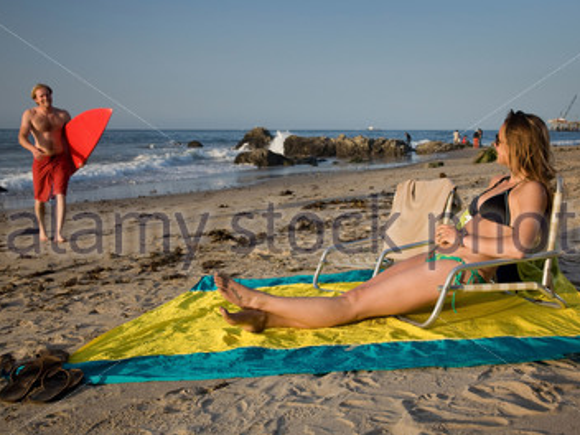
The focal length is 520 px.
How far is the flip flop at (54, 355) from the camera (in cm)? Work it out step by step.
Endpoints: (36, 352), (69, 358)
True size ≈ 19.2 cm
Size in the image = √((69 − 36)² + (358 − 352)²) = 34 px
Distance from the camera = focal length × true size ÷ size in the image = 520 × 19.2 ÷ 34 = 293.6 cm
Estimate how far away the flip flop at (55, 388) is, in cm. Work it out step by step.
Endpoints: (30, 402), (79, 369)
True size ≈ 30.6 cm
Size in the image = √((79 − 30)² + (402 − 369)²) = 59 px
Distance from the camera = focal length × true size ÷ size in the image = 520 × 30.6 ÷ 59 = 269.7 cm
